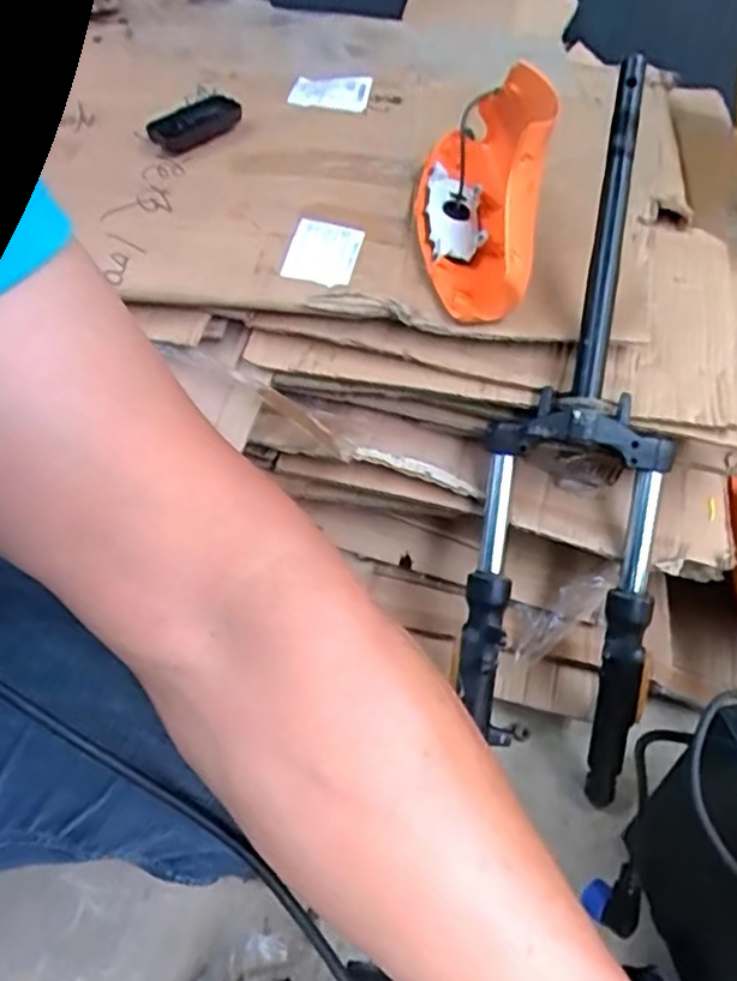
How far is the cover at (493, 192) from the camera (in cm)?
71.9
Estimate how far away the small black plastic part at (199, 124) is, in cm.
82.3
